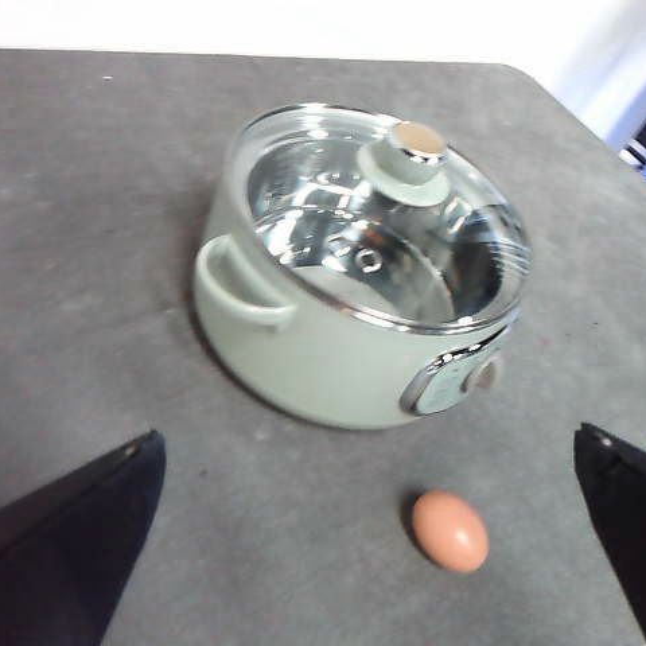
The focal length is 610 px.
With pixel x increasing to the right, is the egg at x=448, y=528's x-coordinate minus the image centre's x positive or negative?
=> positive
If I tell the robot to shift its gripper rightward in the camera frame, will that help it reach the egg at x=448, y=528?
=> yes
